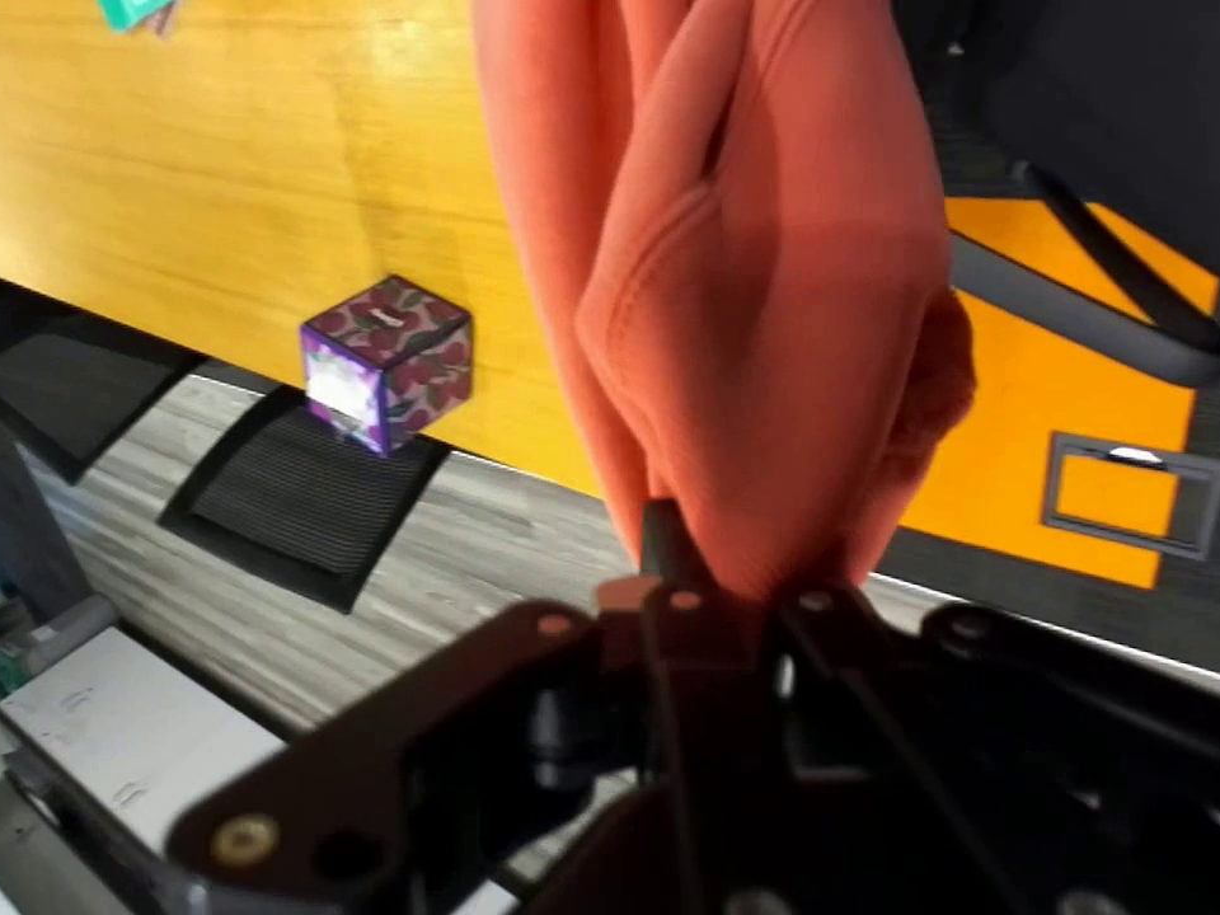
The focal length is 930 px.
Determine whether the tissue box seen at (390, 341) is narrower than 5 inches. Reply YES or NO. NO.
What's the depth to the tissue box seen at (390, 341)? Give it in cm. 89.6 centimetres, roughly.
